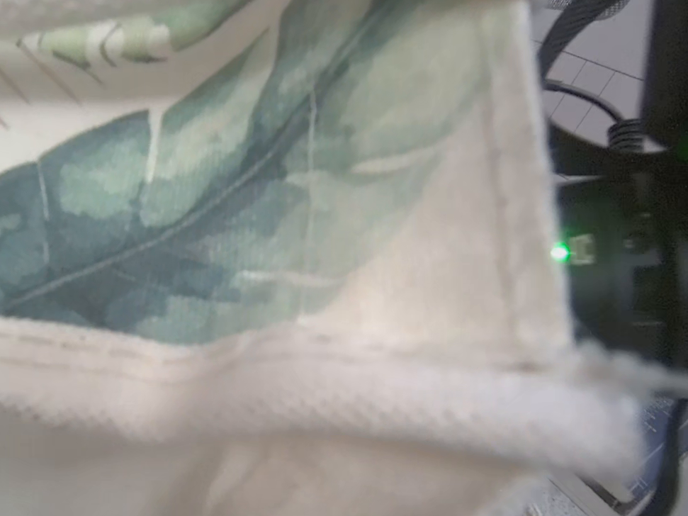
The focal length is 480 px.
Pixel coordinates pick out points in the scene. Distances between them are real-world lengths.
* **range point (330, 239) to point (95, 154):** 4 cm
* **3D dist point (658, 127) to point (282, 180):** 11 cm
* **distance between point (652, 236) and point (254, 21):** 11 cm
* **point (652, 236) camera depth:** 14 cm
